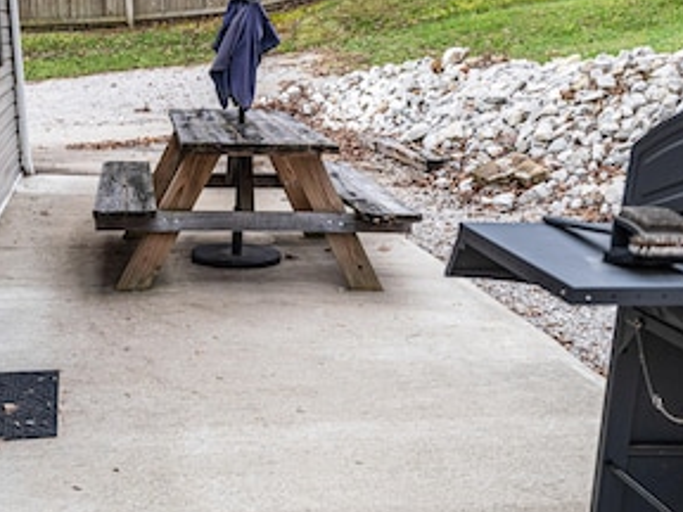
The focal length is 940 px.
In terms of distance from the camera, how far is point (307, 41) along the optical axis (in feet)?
50.3

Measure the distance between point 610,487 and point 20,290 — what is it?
3.60 metres

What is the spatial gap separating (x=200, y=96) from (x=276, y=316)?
8724 millimetres

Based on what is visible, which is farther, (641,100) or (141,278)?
(641,100)

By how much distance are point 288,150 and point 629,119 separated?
12.6 feet

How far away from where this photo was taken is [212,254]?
18.8 ft

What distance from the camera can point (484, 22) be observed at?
42.4ft

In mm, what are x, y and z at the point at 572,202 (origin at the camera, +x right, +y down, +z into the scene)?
(1627, -373, 6896)

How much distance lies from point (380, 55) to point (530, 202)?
20.0 feet

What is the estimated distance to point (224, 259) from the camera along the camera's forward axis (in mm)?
5597

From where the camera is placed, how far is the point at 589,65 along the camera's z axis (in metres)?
9.14

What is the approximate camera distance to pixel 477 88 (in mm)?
9753

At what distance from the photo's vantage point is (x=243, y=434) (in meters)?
3.31

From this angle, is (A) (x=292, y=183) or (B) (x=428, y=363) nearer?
(B) (x=428, y=363)

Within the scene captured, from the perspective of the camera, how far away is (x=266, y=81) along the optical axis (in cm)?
1332

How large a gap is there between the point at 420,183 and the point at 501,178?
78cm

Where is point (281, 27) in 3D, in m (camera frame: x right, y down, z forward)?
(-1.06, -3.92, 16.35)

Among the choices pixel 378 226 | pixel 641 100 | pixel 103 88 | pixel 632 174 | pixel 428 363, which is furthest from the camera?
pixel 103 88

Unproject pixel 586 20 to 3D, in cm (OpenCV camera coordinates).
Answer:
(293, -283, 1182)

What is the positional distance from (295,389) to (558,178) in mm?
4269

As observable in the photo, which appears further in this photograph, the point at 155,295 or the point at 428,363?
the point at 155,295

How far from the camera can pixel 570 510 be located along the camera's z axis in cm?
290

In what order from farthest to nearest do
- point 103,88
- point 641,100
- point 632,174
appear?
point 103,88 > point 641,100 > point 632,174
